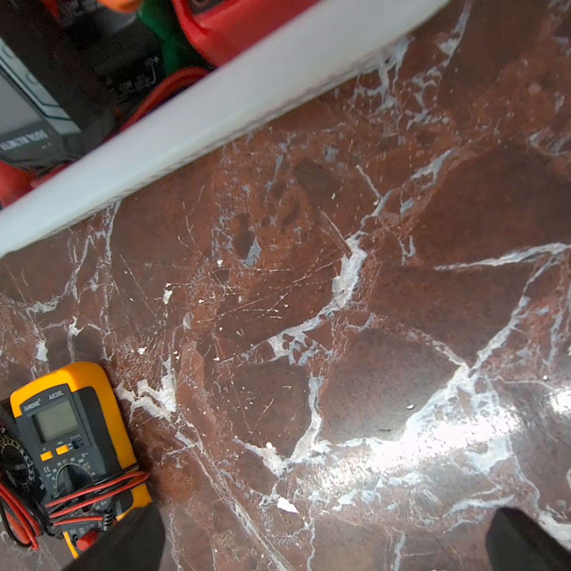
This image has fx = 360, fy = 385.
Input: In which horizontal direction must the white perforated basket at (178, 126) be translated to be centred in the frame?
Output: right
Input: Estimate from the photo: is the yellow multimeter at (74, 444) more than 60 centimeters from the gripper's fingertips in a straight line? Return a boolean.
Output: False
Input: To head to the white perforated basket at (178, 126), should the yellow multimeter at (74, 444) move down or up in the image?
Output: up
